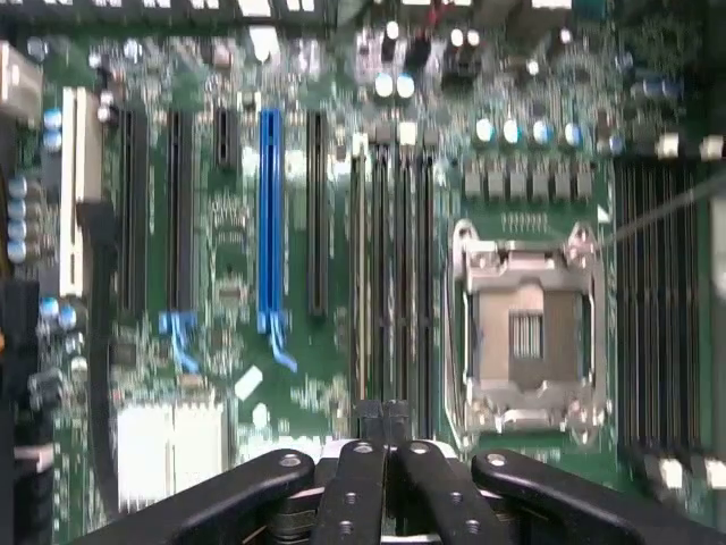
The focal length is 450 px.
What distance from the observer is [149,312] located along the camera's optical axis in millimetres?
200

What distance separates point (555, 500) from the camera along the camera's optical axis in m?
0.087

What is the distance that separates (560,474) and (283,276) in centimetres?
13.9

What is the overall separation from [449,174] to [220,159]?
4.06 inches

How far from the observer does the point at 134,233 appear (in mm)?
194

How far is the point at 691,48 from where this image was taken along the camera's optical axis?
214 mm

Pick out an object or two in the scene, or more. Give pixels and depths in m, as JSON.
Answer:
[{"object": "socket", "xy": [529, 336], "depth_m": 0.204}]

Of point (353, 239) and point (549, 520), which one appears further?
point (353, 239)

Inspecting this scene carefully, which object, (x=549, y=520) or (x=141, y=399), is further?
(x=141, y=399)

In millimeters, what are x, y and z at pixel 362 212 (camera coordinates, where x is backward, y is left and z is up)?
(-202, 0, 29)

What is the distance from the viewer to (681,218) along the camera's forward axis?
0.208 meters

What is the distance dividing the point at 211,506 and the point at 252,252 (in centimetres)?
13.4

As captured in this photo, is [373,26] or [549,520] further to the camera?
[373,26]

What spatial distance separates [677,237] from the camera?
0.682 feet

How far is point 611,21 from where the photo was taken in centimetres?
21.3

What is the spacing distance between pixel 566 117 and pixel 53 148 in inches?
9.14

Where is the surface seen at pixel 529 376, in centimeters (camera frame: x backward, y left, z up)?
(-20.3, -7.6, -4.5)

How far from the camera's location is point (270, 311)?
0.191m
